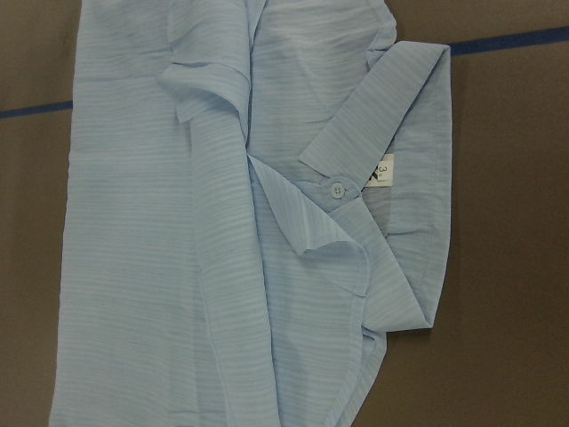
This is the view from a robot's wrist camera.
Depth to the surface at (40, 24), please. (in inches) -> 20.6 in
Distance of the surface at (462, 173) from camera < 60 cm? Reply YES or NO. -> YES
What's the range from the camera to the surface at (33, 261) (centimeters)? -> 48.2 cm
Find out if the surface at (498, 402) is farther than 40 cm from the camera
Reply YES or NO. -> NO
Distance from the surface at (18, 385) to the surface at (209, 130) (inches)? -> 14.9 in
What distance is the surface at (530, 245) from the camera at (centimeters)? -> 26.8 cm
